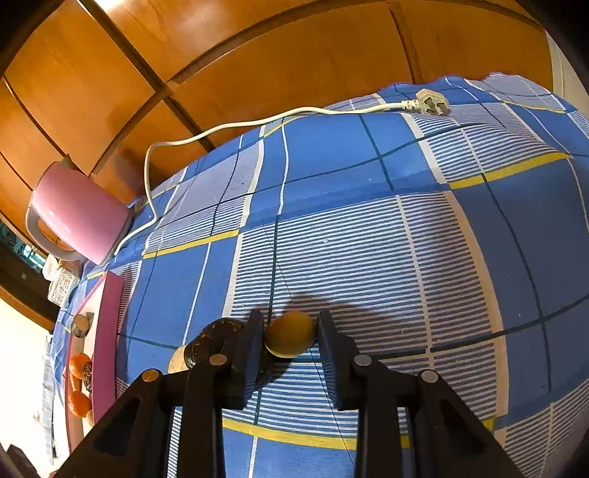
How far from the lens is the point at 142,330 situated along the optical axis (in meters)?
0.191

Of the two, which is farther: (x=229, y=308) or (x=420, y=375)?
(x=229, y=308)

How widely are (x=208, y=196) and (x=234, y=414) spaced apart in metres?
0.239

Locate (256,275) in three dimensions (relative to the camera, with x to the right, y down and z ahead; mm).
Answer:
(-25, 14, 166)

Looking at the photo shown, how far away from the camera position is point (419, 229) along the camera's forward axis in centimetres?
12.6

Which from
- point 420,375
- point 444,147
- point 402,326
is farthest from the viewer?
point 444,147

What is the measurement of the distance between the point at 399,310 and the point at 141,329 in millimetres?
234

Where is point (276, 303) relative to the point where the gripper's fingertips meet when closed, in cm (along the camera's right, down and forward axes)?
(-0.9, -0.6, 1.6)

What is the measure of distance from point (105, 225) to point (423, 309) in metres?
0.486

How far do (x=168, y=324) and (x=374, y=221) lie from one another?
19.2 cm

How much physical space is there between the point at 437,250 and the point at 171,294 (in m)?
0.225

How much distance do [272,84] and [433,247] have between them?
31.9 centimetres

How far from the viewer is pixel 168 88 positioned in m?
0.266

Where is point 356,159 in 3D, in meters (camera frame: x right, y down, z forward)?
(0.059, -0.086, 0.182)

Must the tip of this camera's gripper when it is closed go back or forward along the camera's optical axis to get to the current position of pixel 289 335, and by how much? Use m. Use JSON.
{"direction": "back", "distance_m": 0.020}

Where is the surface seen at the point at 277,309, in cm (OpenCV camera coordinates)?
(-0.8, 3.4, 14.3)

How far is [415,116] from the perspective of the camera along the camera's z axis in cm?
14.8

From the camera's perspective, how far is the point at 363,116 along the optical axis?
0.179 metres

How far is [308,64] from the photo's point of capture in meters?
0.238

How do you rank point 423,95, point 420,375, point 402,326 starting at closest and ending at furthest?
point 420,375, point 402,326, point 423,95

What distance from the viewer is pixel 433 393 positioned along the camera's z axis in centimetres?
5.3

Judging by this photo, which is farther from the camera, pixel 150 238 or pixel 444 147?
pixel 150 238

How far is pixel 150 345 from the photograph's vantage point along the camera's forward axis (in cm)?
17.5

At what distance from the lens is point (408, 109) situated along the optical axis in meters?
0.180

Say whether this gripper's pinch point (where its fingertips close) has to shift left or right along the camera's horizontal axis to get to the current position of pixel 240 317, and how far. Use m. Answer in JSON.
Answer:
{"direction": "left", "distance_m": 0.035}

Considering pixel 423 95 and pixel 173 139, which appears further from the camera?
pixel 173 139

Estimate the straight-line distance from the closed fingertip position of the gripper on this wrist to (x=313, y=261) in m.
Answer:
0.042
